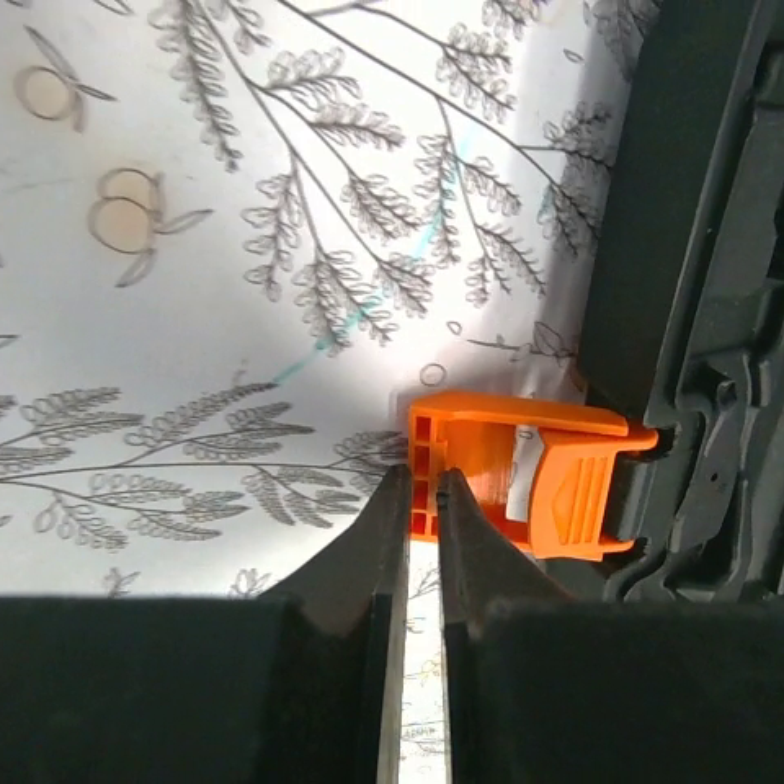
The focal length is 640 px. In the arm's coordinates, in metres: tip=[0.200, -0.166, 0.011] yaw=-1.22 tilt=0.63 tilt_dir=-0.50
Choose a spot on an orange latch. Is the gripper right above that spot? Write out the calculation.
Orange latch: at (541, 474)
Where the gripper would land: (414, 470)
Error right in the picture ≈ 0.018 m
Error up in the picture ≈ 0.008 m
Picture right, in the arm's axes = (cos(yaw), sin(yaw)) = (cos(-1.22), sin(-1.22)) = (0.344, -0.939)
Picture up, in the arm's axes = (-sin(yaw), cos(yaw)) = (0.939, 0.344)
Move = error right · picture right + error up · picture up = 0.018 · (0.344, -0.939) + 0.008 · (0.939, 0.344) = (0.014, -0.014) m
New position = tip + move = (0.200, -0.166) + (0.014, -0.014) = (0.214, -0.180) m
Distance to move = √(0.014² + (-0.014)²) = 0.01980 m
Lined up (within 0.02 m)? 0.01980 < 0.02, so yes
